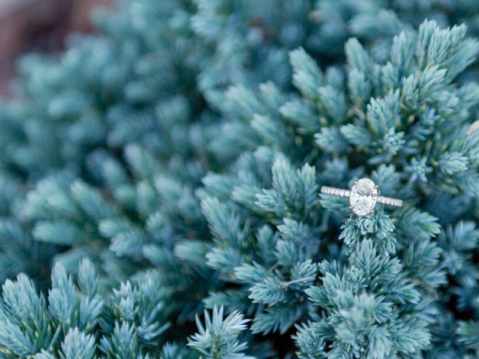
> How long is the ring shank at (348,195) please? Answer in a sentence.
The longest visible dimension of the ring shank at (348,195) is 19 millimeters.
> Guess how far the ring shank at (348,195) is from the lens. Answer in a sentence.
The distance from the camera to the ring shank at (348,195) is 151 millimeters.
